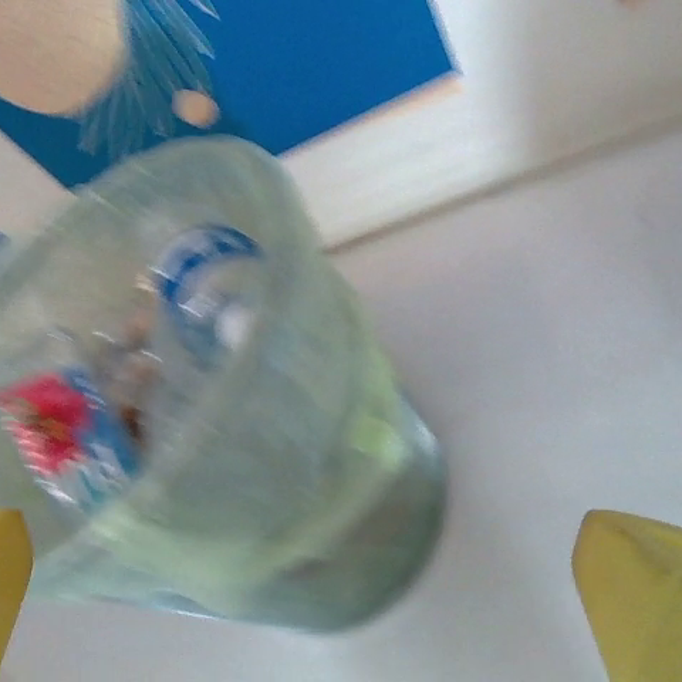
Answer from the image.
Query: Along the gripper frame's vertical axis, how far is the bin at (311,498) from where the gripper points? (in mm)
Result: 100 millimetres down.
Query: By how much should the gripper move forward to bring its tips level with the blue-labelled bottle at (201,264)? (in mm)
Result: About 205 millimetres.
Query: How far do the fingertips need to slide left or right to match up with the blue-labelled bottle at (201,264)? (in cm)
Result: 5.1 centimetres to the left.
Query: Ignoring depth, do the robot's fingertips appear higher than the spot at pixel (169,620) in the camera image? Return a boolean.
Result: True.
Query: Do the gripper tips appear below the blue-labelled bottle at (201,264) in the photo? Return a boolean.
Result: True.
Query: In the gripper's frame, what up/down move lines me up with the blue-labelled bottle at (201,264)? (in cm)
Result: 2.2 centimetres down.
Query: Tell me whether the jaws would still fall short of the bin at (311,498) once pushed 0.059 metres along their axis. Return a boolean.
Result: True
